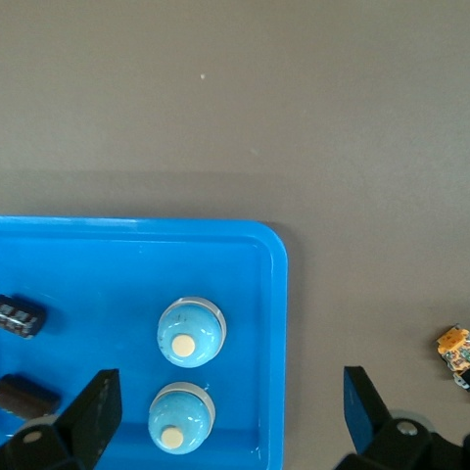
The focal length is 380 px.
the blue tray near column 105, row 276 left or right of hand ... left
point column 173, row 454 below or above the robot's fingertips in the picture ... below
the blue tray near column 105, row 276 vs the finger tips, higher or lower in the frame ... higher
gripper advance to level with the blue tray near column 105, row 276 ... 21 centimeters
